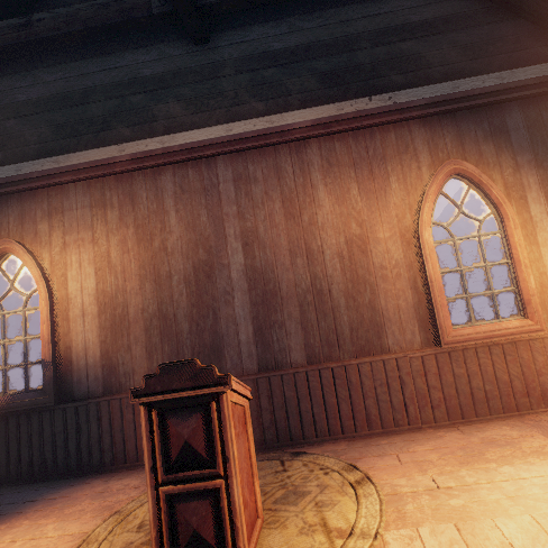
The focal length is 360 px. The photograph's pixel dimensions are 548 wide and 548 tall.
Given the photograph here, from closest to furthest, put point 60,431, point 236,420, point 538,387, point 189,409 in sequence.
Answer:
point 189,409 < point 236,420 < point 538,387 < point 60,431

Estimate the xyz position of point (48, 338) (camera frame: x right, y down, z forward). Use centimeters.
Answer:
(-287, 81, 486)

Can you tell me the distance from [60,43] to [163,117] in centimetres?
163

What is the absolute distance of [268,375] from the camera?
4.46 meters

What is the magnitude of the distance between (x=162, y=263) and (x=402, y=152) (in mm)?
3456

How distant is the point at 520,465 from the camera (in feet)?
9.79

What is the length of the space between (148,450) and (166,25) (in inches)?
200

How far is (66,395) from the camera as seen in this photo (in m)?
4.85

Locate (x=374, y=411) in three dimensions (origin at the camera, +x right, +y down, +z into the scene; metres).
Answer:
(1.19, 1.60, 4.25)

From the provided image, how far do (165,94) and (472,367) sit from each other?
5383mm

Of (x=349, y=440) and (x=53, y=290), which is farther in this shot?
(x=53, y=290)

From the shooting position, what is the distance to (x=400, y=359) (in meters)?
4.25

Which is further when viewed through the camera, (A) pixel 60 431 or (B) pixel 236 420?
(A) pixel 60 431

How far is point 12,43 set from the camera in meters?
4.82

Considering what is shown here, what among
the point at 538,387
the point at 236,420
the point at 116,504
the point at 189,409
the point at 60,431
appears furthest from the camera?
the point at 60,431

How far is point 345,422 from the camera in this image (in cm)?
428

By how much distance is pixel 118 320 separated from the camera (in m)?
4.84

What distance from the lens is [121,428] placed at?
4.67 meters

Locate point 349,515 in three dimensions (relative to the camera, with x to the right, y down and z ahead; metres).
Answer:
(0.57, 1.77, 2.73)

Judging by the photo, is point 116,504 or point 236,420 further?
point 116,504

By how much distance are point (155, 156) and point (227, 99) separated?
1.27m

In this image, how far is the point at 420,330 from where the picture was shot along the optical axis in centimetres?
428

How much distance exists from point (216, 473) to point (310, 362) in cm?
219
